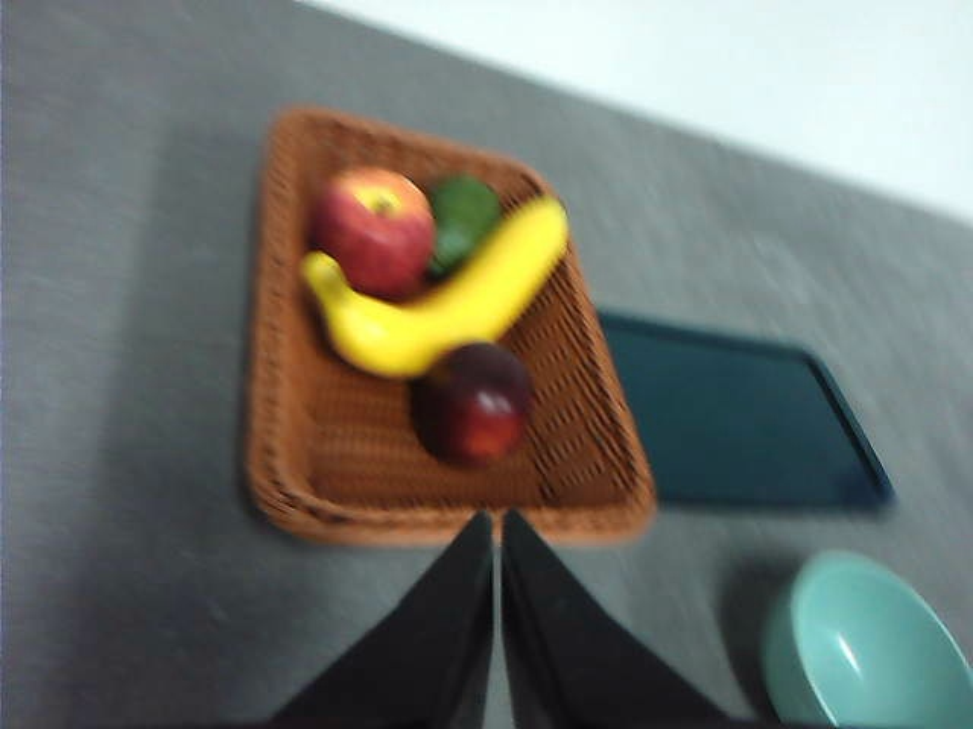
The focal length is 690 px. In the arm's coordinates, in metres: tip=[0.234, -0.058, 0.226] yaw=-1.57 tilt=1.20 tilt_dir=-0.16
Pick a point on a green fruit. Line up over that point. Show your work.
Green fruit: at (462, 219)
Spot straight below the gripper: below the image
Offset right in the image ≈ 0.024 m
Offset up in the image ≈ 0.300 m
Image right, in the arm's axes = (cos(yaw), sin(yaw)) = (cos(-1.57), sin(-1.57)) = (0.001, -1.000)
Image up, in the arm's axes = (-sin(yaw), cos(yaw)) = (1.000, 0.001)
Move = offset right × image right + offset up × image up = 0.024 × (0.001, -1.000) + 0.300 × (1.000, 0.001) = (0.300, -0.024) m
New position = tip + move = (0.234, -0.058) + (0.300, -0.024) = (0.534, -0.082) m
Distance to move = √(0.300² + (-0.024)²) = 0.301 m
Lined up before the move (within 0.02 m)? 0.301 ≥ 0.02, so no
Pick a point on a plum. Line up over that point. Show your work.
Plum: at (473, 401)
Spot straight below the gripper: below the image
Offset right in the image ≈ 0.039 m
Offset up in the image ≈ 0.162 m
Image right, in the arm's axes = (cos(yaw), sin(yaw)) = (cos(-1.57), sin(-1.57)) = (0.001, -1.000)
Image up, in the arm's axes = (-sin(yaw), cos(yaw)) = (1.000, 0.001)
Move = offset right × image right + offset up × image up = 0.039 × (0.001, -1.000) + 0.162 × (1.000, 0.001) = (0.162, -0.039) m
New position = tip + move = (0.234, -0.058) + (0.162, -0.039) = (0.396, -0.097) m
Distance to move = √(0.162² + (-0.039)²) = 0.167 m
Lined up before the move (within 0.02 m)? 0.167 ≥ 0.02, so no
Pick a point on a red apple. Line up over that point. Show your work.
Red apple: at (373, 231)
Spot straight below the gripper: below the image
Offset right in the image ≈ -0.027 m
Offset up in the image ≈ 0.245 m
Image right, in the arm's axes = (cos(yaw), sin(yaw)) = (cos(-1.57), sin(-1.57)) = (0.001, -1.000)
Image up, in the arm's axes = (-sin(yaw), cos(yaw)) = (1.000, 0.001)
Move = offset right × image right + offset up × image up = -0.027 × (0.001, -1.000) + 0.245 × (1.000, 0.001) = (0.245, 0.027) m
New position = tip + move = (0.234, -0.058) + (0.245, 0.027) = (0.479, -0.031) m
Distance to move = √(0.245² + 0.027²) = 0.246 m
Lined up before the move (within 0.02 m)? 0.246 ≥ 0.02, so no
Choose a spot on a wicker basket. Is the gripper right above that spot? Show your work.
Wicker basket: at (289, 456)
Spot straight below the gripper: below the image
Offset right in the image ≈ -0.037 m
Offset up in the image ≈ 0.115 m
Image right, in the arm's axes = (cos(yaw), sin(yaw)) = (cos(-1.57), sin(-1.57)) = (0.001, -1.000)
Image up, in the arm's axes = (-sin(yaw), cos(yaw)) = (1.000, 0.001)
Move = offset right × image right + offset up × image up = -0.037 × (0.001, -1.000) + 0.115 × (1.000, 0.001) = (0.115, 0.037) m
New position = tip + move = (0.234, -0.058) + (0.115, 0.037) = (0.349, -0.021) m
Distance to move = √(0.115² + 0.037²) = 0.121 m
Lined up (within 0.02 m)? 0.121 ≥ 0.02, so no
